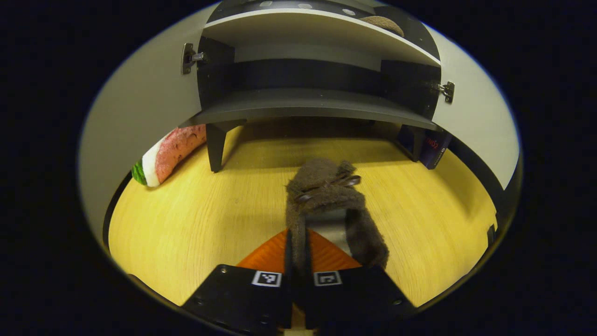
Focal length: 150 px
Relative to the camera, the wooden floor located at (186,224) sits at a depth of 16.7 centimeters.
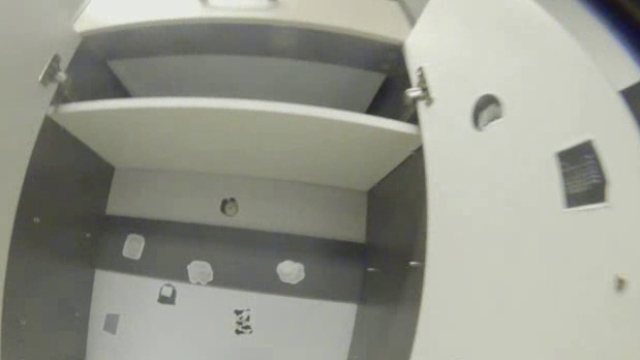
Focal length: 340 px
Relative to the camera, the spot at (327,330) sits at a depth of 53.0 centimeters.
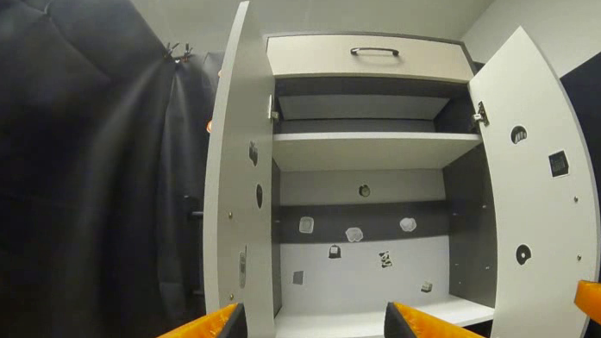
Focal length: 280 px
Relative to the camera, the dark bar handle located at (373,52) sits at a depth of 58.8 centimeters.
